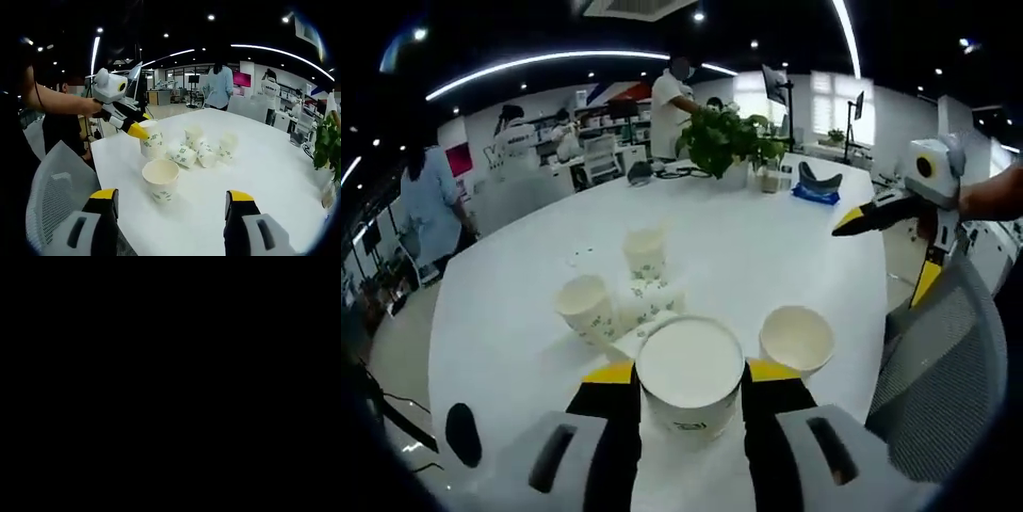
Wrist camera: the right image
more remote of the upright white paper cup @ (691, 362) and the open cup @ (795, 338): open cup
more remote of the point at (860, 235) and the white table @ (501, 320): point at (860, 235)
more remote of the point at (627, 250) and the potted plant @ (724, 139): potted plant @ (724, 139)
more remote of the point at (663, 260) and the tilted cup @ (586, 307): point at (663, 260)
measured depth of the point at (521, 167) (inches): 64.5
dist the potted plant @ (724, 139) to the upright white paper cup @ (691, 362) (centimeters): 71.1
